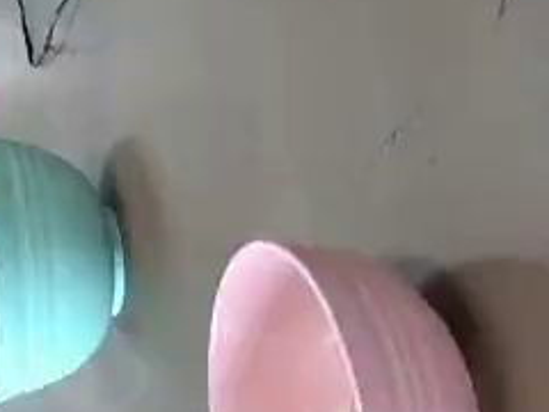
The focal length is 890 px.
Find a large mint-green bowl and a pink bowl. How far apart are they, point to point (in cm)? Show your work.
Large mint-green bowl: pixel (44, 239), depth ≈ 59.0 cm
Pink bowl: pixel (277, 374), depth ≈ 32.2 cm
Offset across the image ≈ 18.7 cm
Depth offset = 59.0 - 32.2 = 26.8 cm
Distance = √(offset across the image² + depth offset²) = √(18.7² + 26.8²) = 32.7 cm
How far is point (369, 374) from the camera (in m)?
0.224
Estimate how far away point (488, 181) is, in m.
0.259
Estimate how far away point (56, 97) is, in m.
0.863
